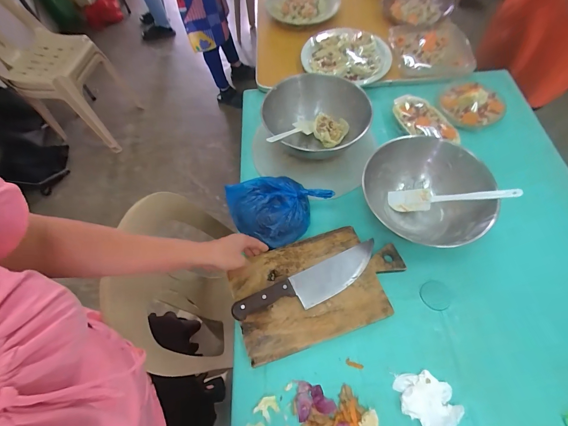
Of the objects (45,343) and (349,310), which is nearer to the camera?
(45,343)

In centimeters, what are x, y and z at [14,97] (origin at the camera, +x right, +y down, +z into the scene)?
(-175.2, -75.3, 181.2)

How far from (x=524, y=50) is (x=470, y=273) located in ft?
3.457

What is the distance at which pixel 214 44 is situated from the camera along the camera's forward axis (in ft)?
4.949

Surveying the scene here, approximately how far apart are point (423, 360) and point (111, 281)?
1.828 feet

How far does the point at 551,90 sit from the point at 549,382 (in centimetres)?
118.7

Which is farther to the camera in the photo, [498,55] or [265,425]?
[498,55]

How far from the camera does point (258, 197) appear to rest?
571 mm

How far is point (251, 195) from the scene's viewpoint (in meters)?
0.574

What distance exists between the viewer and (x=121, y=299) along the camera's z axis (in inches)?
19.93

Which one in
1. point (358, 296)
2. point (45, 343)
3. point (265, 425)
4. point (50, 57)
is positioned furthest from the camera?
point (50, 57)

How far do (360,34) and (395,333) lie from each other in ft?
2.605

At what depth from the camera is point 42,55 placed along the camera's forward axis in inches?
63.78

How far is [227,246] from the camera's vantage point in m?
0.446

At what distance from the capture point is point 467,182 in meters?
0.559

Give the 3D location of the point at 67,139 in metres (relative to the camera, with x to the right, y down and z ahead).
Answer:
(-1.513, -0.511, 1.946)

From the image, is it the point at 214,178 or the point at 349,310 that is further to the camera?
the point at 214,178

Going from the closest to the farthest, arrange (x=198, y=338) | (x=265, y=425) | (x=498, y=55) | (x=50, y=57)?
(x=265, y=425) → (x=198, y=338) → (x=498, y=55) → (x=50, y=57)

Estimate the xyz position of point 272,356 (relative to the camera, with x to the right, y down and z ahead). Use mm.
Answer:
(-20, 244, 475)

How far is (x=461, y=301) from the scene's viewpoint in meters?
0.520

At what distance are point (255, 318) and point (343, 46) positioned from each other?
2.457 feet

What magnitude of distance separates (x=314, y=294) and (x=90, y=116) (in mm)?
1709

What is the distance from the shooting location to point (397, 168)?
0.614 m
